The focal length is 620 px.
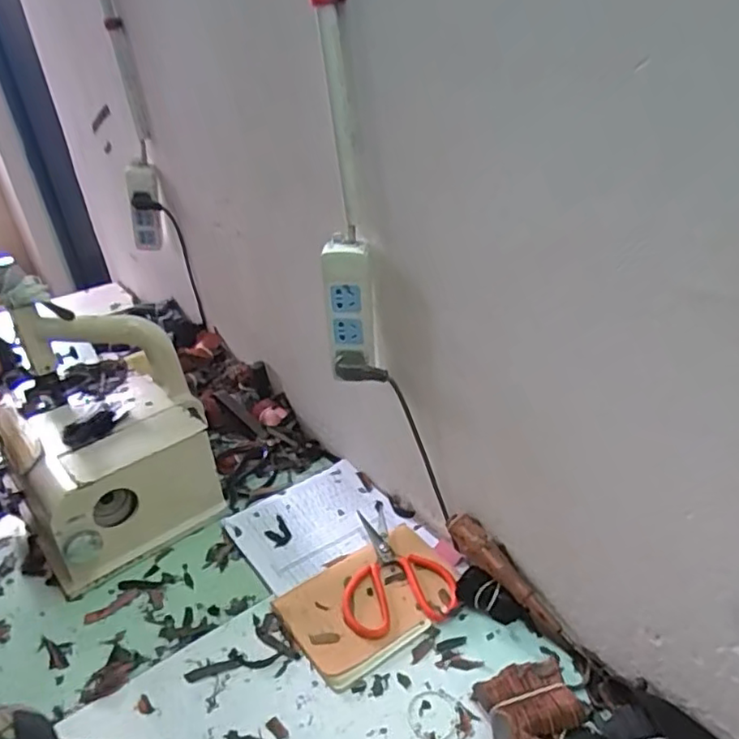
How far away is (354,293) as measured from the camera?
0.70 meters

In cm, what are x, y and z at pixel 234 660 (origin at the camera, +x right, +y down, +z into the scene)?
(-14.9, 32.1, 67.8)

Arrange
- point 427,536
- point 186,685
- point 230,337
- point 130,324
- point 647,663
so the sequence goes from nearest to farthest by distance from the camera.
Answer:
1. point 647,663
2. point 186,685
3. point 427,536
4. point 130,324
5. point 230,337

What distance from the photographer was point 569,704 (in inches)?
23.24

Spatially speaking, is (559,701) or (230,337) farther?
(230,337)

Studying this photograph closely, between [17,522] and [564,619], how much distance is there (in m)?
0.77

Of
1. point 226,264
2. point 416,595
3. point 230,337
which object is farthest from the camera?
point 230,337

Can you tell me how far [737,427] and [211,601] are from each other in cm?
60.4

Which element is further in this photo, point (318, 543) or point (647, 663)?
point (318, 543)

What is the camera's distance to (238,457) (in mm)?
983

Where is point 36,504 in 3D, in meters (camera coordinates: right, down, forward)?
(-0.480, 0.196, 0.891)

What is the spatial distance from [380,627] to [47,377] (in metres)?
0.63

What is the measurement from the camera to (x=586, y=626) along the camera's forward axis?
25.08 inches

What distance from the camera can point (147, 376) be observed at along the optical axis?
37.90 inches

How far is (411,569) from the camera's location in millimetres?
753

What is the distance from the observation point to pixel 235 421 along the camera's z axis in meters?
1.05

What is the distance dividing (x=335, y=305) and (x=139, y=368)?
1.472 feet

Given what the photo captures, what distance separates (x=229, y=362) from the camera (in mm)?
1171

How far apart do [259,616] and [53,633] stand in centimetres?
24.9

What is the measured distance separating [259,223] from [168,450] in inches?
15.55

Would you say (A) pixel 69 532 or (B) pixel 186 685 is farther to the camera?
(A) pixel 69 532

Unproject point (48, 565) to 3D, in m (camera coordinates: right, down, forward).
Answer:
(-0.431, 0.263, 0.825)

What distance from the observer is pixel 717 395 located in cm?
44.0
